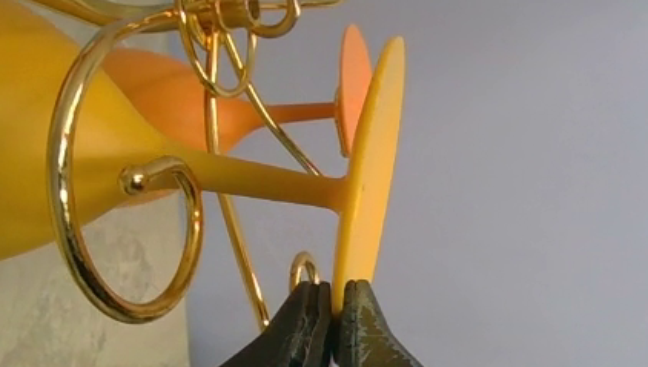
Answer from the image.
Operator: Checking: how far is point column 412, row 16 from my camera right now? A rough figure will do. Write numbers in words.
Robot: Seventy-eight centimetres
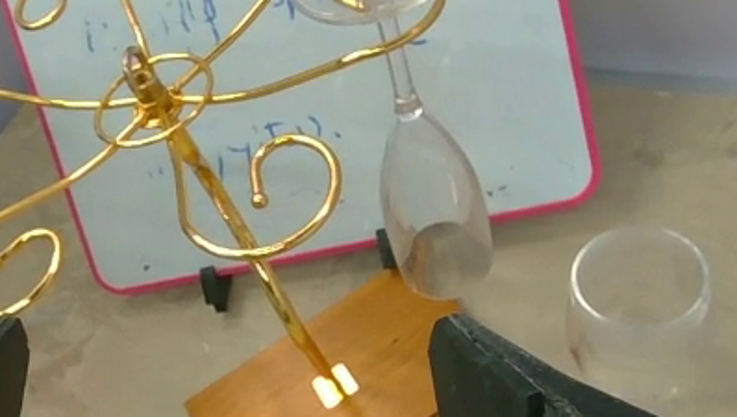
Operator: Checking: how far is point column 8, row 156 from my camera right now? A rough figure will do. Write numbers in words.
Robot: Eighty-nine centimetres
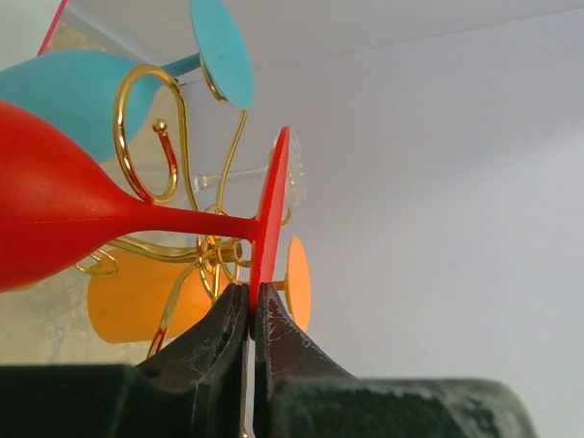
Operator: Checking: how far is point column 373, row 365 from my camera right now? A rough figure will do. Write numbers in words.
Robot: Eighty centimetres
